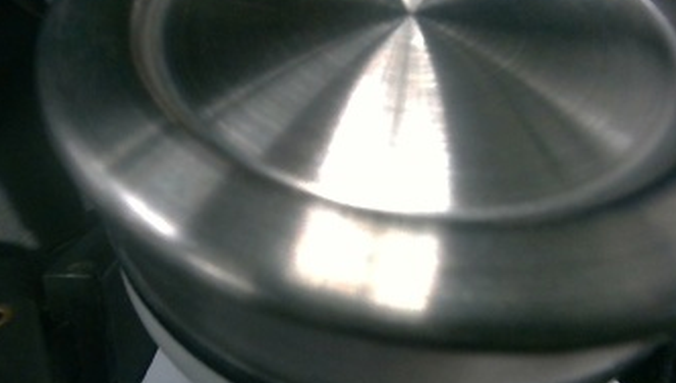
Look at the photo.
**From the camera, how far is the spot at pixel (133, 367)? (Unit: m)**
Its depth is about 0.083 meters.

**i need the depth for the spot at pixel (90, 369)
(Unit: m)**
Somewhere near 0.077 meters.

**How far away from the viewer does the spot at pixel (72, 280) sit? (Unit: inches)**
Roughly 2.8 inches from the viewpoint.

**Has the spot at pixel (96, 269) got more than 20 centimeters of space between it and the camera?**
No

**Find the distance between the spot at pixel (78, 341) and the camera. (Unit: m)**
Looks like 0.075 meters.

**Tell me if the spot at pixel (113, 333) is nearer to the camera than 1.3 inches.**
No

